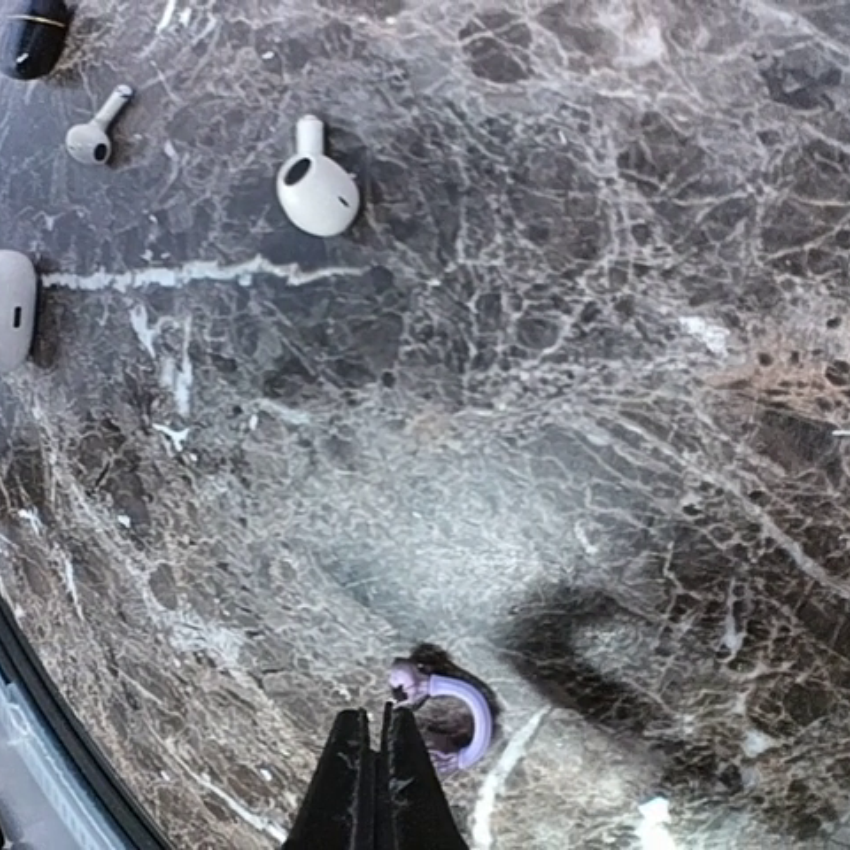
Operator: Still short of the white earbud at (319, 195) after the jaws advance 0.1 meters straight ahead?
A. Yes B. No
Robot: B
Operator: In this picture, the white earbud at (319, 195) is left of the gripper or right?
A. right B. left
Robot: B
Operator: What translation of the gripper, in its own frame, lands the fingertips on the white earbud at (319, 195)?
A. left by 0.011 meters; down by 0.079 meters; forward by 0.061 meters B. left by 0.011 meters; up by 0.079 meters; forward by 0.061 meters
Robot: B
